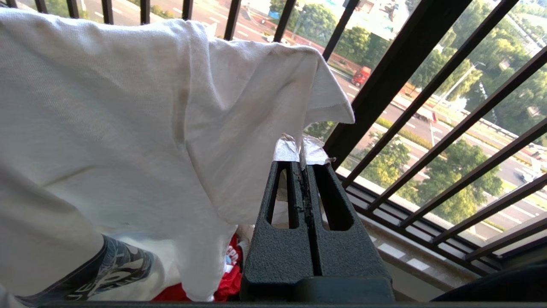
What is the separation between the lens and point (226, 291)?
599 millimetres

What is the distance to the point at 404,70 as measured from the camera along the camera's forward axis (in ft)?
2.203

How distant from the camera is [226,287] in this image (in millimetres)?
602
